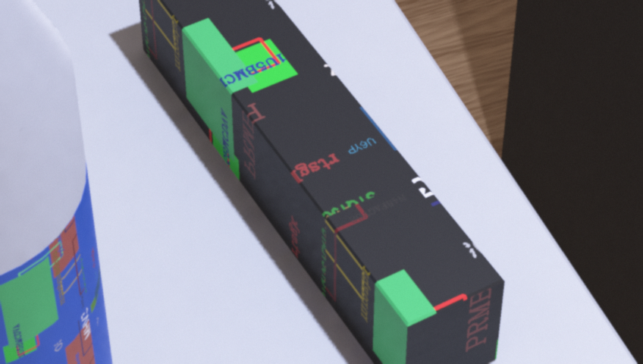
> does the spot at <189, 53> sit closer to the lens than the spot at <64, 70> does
No.
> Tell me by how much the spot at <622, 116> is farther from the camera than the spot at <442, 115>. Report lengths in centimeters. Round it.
~74 centimeters.
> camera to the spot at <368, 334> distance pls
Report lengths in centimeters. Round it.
~67 centimeters.
